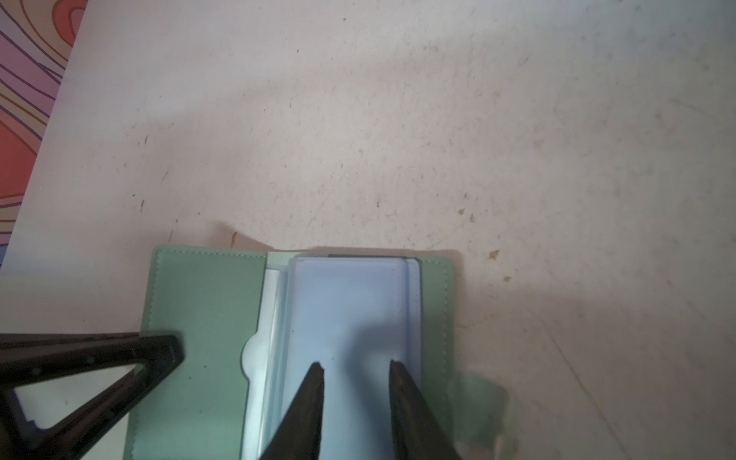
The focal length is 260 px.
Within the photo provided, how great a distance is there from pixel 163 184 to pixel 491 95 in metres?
0.24

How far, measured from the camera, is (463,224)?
10.7 centimetres

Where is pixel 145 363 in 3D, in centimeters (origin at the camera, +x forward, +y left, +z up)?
(12.6, 10.2, -6.2)

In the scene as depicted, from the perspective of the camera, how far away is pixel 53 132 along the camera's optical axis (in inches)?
14.46

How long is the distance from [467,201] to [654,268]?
5.9cm

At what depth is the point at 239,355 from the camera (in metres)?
0.13

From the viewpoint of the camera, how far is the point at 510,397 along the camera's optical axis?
8.9cm

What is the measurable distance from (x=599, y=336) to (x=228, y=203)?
0.19 metres

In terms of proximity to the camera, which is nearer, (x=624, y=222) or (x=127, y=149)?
(x=624, y=222)

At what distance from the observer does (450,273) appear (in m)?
0.10

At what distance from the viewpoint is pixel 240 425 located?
0.13m

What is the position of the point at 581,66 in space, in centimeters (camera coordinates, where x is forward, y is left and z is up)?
(9.9, -8.9, 5.9)

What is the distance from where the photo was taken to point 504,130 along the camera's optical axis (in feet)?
0.35

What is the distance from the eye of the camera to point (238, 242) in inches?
6.36

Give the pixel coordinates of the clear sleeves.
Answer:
[350, 303]

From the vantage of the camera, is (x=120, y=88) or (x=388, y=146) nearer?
(x=388, y=146)

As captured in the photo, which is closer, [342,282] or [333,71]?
[342,282]

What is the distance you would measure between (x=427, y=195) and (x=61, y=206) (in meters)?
0.42
